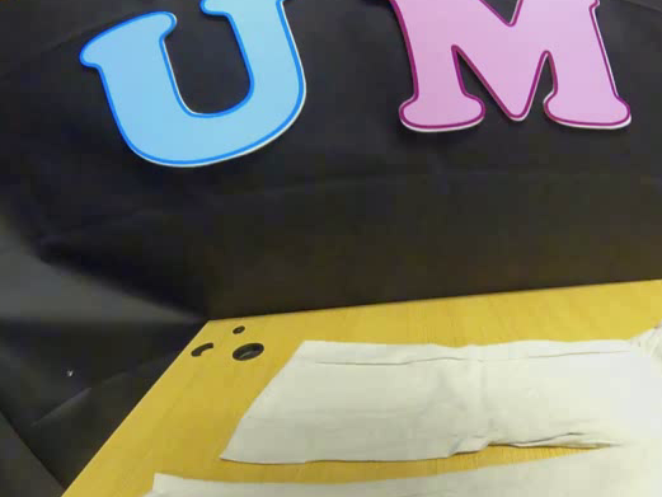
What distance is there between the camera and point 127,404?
64.3 centimetres

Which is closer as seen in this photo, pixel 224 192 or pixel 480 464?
pixel 480 464

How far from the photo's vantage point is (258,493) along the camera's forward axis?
0.973 feet

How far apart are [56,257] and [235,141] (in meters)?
0.41

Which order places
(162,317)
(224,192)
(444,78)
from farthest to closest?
(162,317) → (224,192) → (444,78)

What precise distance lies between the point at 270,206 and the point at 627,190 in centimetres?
51.7

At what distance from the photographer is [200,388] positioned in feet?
1.66

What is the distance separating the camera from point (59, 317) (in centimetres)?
61.3

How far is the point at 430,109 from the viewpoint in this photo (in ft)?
1.51

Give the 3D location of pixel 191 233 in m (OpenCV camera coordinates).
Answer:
(-0.206, -0.032, 0.583)

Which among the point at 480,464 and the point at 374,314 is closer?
the point at 480,464

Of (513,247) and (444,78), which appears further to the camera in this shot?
(513,247)

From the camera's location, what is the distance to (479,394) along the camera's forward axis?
0.38m

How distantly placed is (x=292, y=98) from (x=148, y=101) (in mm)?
189

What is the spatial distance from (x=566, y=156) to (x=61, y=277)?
82.3 centimetres

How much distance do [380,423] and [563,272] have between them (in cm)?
41.1

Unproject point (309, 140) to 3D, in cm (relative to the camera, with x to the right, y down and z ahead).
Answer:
(-2.5, -15.5, 49.6)

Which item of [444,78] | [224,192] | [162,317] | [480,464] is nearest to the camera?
[480,464]

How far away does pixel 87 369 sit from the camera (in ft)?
2.11

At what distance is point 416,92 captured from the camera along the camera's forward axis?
0.45 m

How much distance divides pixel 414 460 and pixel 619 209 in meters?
0.49

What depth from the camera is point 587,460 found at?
259 mm

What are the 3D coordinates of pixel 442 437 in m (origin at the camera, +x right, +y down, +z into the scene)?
(0.110, 0.197, 0.333)
